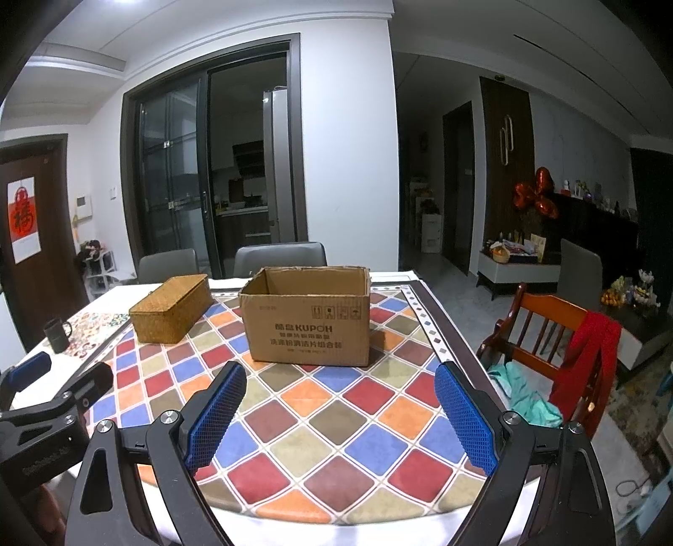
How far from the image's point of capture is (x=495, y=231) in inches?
90.99

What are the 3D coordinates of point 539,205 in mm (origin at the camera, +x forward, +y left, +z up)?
(1889, -1955, 826)

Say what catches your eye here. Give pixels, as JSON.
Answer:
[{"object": "wooden chair", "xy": [555, 336]}]

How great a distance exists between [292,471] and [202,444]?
0.28 m

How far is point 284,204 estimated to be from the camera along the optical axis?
67.55 inches

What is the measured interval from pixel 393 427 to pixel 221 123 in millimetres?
4260

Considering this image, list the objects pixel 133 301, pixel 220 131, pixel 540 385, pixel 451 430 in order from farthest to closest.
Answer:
1. pixel 220 131
2. pixel 540 385
3. pixel 133 301
4. pixel 451 430

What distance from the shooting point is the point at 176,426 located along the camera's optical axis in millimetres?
65

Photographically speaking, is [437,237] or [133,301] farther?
[437,237]

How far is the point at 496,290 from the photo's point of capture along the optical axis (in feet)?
7.34

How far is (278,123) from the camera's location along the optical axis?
150.8cm

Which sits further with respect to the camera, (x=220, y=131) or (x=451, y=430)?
(x=220, y=131)

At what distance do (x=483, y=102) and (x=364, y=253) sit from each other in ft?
6.77

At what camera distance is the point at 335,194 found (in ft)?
5.07

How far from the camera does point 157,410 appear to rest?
0.35m

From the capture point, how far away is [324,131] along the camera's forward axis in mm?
1380

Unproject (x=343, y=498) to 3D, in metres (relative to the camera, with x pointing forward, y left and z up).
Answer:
(0.236, -0.003, -0.251)

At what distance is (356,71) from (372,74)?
0.10 metres
